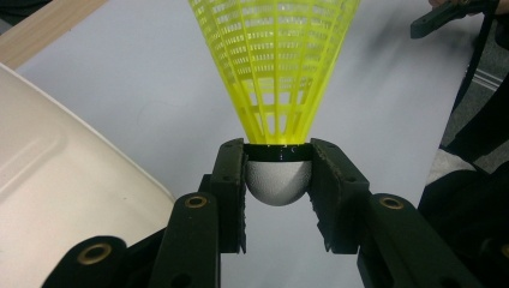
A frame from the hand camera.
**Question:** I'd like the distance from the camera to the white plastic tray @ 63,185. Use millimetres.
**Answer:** 272 millimetres.

